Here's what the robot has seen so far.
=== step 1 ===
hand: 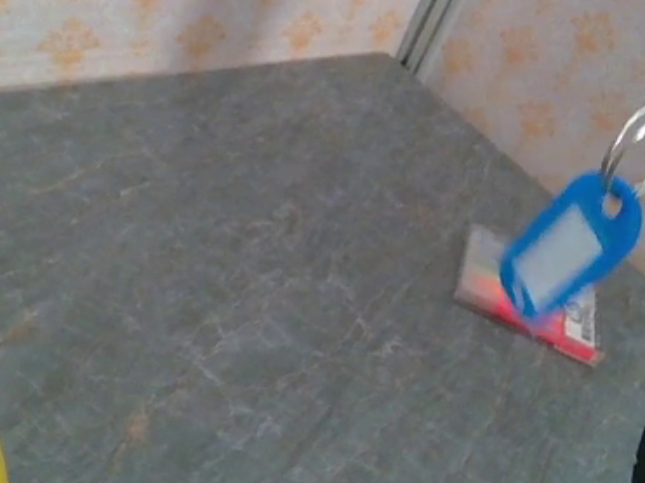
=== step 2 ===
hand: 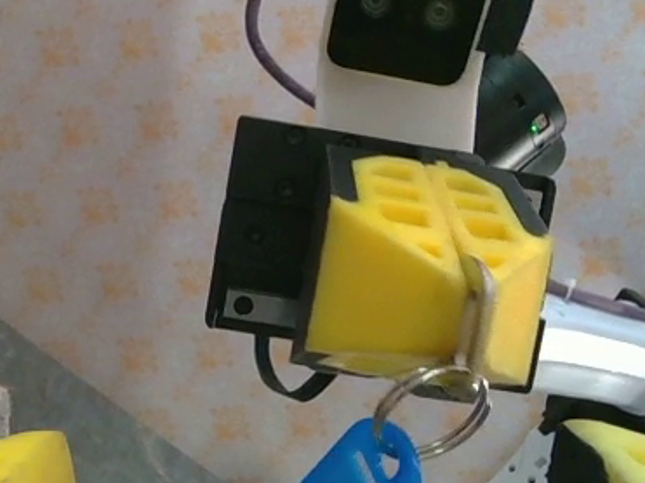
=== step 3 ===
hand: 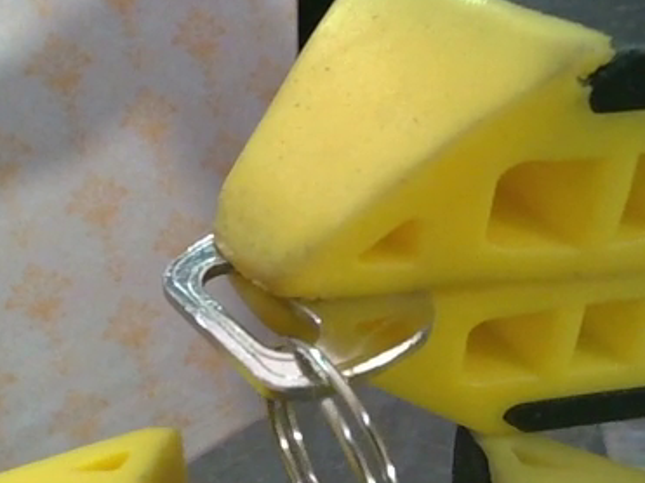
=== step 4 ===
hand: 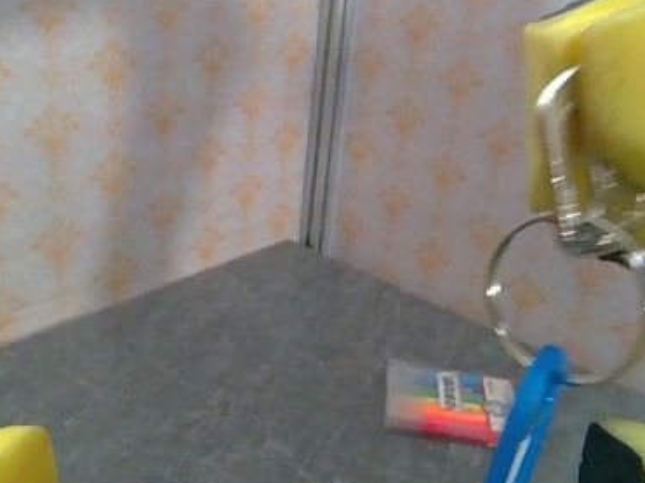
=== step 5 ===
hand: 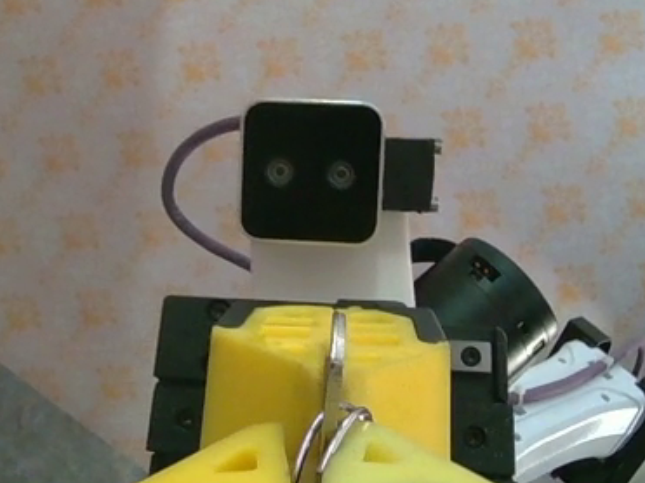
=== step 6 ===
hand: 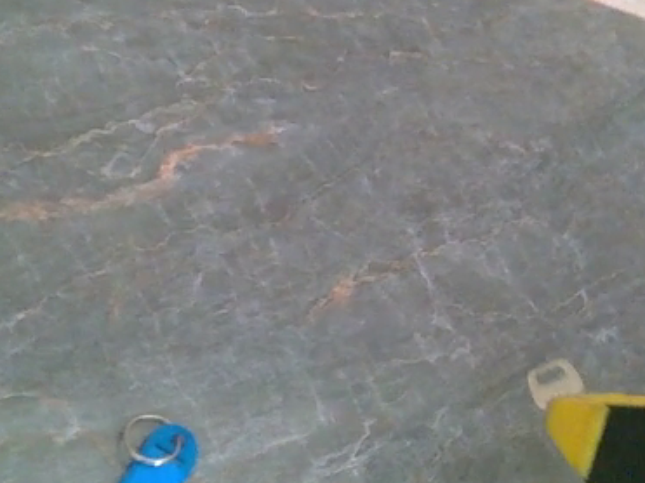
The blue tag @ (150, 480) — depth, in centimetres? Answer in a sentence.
The range from the camera to the blue tag @ (150, 480) is 27.6 centimeters.
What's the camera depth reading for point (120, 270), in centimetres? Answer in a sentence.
Point (120, 270) is at a depth of 31.6 centimeters.
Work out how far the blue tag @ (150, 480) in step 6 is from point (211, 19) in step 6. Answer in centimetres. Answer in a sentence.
The distance from the blue tag @ (150, 480) in step 6 to point (211, 19) in step 6 is 27.8 centimeters.
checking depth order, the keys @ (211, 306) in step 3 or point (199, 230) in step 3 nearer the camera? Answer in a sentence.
The keys @ (211, 306) in step 3 and point (199, 230) in step 3 differ in depth, and the closer of them is the keys @ (211, 306) in step 3.
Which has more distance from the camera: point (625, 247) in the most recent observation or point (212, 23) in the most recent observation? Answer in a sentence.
Of point (212, 23) in the most recent observation and point (625, 247) in the most recent observation, the one sitting further away is point (625, 247) in the most recent observation.
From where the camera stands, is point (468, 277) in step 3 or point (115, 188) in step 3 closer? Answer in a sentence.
Comparing how far point (468, 277) in step 3 and point (115, 188) in step 3 are from the camera, the nearer is point (468, 277) in step 3.
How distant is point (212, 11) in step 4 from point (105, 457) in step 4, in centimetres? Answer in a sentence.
Point (105, 457) in step 4 and point (212, 11) in step 4 are 51.0 centimeters apart.
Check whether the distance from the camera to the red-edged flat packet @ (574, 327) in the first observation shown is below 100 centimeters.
Yes
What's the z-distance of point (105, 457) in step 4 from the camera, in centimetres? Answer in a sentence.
Relative to the camera, point (105, 457) in step 4 sits at a depth of 58.8 centimeters.
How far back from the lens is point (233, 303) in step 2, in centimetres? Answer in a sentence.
The distance between the camera and point (233, 303) in step 2 comes out to 20.9 centimeters.
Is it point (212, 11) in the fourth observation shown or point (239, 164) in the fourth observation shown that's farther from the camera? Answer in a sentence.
Of point (212, 11) in the fourth observation shown and point (239, 164) in the fourth observation shown, the more remote from the camera is point (239, 164) in the fourth observation shown.
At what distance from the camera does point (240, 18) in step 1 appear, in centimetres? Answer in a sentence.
The depth of point (240, 18) in step 1 is 72.2 centimeters.
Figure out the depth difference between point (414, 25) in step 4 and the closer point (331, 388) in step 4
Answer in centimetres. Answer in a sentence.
Along the depth axis, point (414, 25) in step 4 lies beyond point (331, 388) in step 4 by 17.6 centimeters.
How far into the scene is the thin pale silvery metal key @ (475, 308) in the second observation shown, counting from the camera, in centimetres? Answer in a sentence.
Along the camera's viewing axis, the thin pale silvery metal key @ (475, 308) in the second observation shown is 12.4 centimeters out.
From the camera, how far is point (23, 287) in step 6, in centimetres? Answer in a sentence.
Relative to the camera, point (23, 287) in step 6 sits at a depth of 29.1 centimeters.
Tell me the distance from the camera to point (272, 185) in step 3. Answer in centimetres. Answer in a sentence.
The camera is separated from point (272, 185) in step 3 by 6.8 centimeters.
